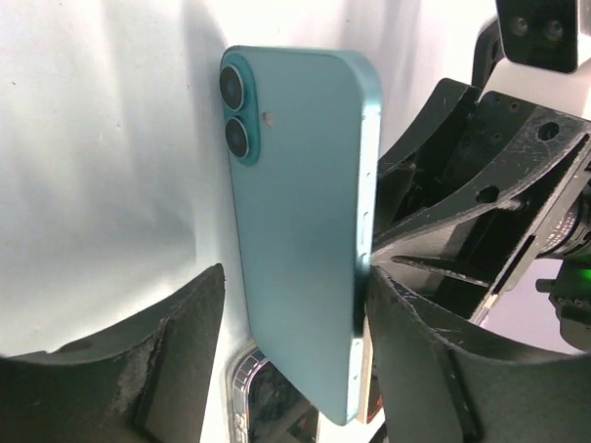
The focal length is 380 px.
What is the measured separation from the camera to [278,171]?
0.443ft

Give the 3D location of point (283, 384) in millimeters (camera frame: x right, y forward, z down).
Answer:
(-7, 221, 96)

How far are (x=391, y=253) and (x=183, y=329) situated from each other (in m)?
0.102

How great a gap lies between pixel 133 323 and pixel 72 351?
21 mm

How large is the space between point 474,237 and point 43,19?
18.3cm

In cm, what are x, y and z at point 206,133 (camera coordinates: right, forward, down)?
(-3.4, 14.6, -3.4)

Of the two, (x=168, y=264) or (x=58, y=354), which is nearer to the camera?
(x=58, y=354)

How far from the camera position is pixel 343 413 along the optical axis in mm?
161

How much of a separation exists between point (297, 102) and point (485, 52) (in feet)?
0.989

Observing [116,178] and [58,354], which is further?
[116,178]

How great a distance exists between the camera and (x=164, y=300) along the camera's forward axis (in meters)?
0.105

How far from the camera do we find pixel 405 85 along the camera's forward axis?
0.858ft

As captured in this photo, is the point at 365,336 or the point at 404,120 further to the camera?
the point at 404,120

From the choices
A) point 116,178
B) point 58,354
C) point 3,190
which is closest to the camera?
point 58,354

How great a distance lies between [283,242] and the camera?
0.149m

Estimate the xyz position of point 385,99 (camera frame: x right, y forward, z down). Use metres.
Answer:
(0.057, 0.244, -0.078)

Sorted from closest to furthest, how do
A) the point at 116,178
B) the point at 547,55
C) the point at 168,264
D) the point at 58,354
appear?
the point at 58,354, the point at 116,178, the point at 168,264, the point at 547,55

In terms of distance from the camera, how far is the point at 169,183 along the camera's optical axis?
13.9 cm

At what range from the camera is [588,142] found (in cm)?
15.1

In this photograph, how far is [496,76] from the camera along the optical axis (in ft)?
0.644

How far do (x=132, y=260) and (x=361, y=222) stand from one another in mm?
81

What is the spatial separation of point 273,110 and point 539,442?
0.358ft

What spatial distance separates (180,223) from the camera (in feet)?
0.482
